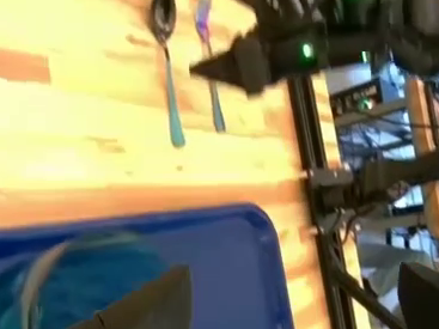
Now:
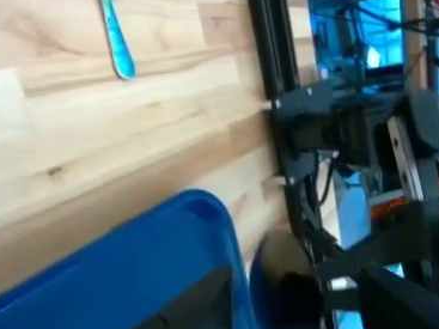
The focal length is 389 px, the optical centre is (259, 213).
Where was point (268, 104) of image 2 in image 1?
[304, 174]
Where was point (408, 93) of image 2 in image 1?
moved
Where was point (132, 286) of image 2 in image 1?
[210, 255]
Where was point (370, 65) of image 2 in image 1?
[398, 205]
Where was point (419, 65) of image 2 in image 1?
[436, 195]
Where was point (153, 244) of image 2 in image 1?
[225, 234]
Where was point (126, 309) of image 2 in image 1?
[205, 268]
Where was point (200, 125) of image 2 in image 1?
[259, 173]
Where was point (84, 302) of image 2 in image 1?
[183, 249]
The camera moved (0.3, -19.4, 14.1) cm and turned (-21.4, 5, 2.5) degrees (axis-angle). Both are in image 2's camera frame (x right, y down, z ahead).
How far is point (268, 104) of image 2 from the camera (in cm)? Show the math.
Match in image 1: (304, 174)
Lens distortion: small
Corrected for the turn = (304, 174) rotated by (21.4, -5, -2.5) degrees = (267, 13)
Shift in y = 13 - 104 = -91 px
Pixels from centre = 13 - 213 = -200 px
Depth = (focal length × move down - pixels from centre × move ahead) / shift = (389 × (-19.4) - (-200) × 14.1) / (-91) = (-7546.6 - (-2820)) / (-91) = -4726.6 / (-91) = 51.9 cm
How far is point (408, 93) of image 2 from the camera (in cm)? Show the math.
Match in image 1: it moved, so can't triangulate
Depth by eye ≈ 20.4 cm
